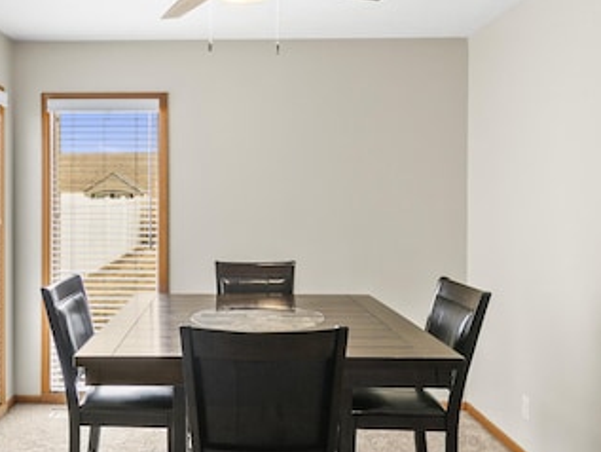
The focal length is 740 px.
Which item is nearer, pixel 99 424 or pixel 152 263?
pixel 99 424

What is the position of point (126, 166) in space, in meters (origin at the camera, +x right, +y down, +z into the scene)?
(-1.17, -0.40, 4.88)

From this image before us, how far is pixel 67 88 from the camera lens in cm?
480

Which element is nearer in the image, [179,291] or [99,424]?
[99,424]

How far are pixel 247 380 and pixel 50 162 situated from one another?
3309 mm

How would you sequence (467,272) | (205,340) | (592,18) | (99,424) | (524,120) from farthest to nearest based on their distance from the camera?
(467,272), (524,120), (592,18), (99,424), (205,340)

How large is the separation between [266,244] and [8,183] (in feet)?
5.72

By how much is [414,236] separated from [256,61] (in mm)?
1547

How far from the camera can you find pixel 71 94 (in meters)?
4.79

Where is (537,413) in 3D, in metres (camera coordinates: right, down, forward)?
(1.19, 0.95, 3.87)

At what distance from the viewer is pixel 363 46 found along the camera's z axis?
500 centimetres

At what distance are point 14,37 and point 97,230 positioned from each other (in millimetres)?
1346

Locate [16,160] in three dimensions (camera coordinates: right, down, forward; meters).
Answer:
(-1.89, -0.44, 4.74)

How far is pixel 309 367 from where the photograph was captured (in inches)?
79.2

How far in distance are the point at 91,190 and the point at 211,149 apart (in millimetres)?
853

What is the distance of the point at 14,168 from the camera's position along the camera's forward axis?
4.74m

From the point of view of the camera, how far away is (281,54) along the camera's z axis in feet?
16.2

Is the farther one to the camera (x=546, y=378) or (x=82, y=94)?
(x=82, y=94)

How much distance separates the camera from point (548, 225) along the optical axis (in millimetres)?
3819

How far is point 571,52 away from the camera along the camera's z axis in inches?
143

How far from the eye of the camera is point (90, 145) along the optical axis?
486 centimetres

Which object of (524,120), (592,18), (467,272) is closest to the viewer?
(592,18)

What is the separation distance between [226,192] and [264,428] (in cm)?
301
